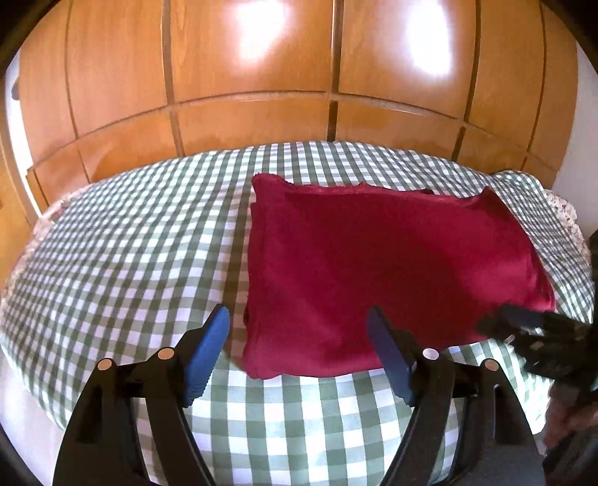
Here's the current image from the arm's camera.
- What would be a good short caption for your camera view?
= Grippers reaching toward folded red fabric
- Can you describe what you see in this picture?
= A dark red piece of fabric lies on a green-and-white checked cover in front of a wooden panelled surface, with black and blue gripper fingers in the foreground and part of a person's hand at the right edge.
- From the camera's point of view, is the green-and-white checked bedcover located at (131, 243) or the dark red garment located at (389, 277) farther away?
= green-and-white checked bedcover
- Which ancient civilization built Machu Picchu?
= Machu Picchu was built by the Inca in the 15th century.
